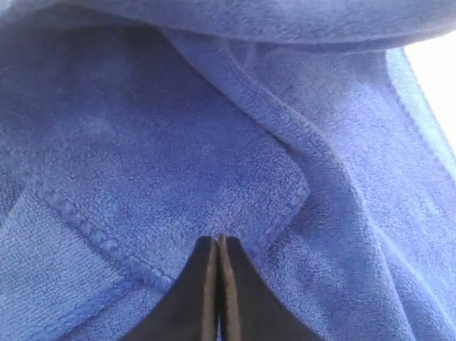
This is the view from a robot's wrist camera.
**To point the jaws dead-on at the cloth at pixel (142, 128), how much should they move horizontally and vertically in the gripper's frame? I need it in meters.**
Left: 0.032 meters, then up: 0.029 meters

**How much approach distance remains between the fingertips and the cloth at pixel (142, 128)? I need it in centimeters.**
5.8 centimeters

